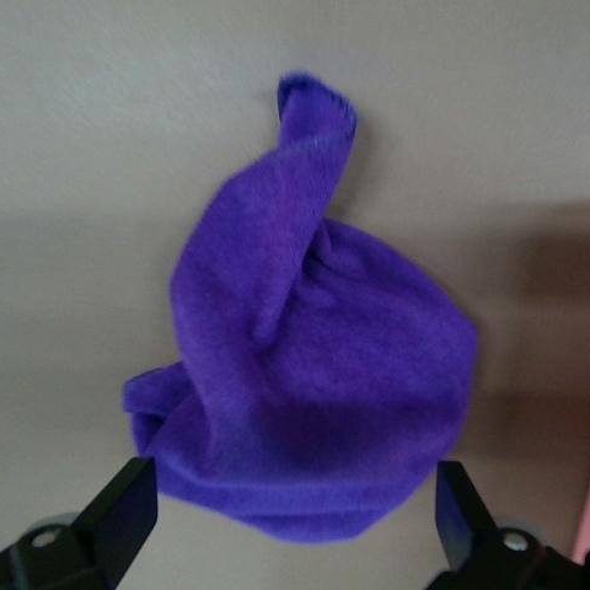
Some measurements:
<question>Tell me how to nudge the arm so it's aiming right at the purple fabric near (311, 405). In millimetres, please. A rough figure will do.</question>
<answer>right 2, up 4</answer>
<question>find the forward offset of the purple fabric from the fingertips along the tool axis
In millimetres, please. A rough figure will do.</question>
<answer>55</answer>
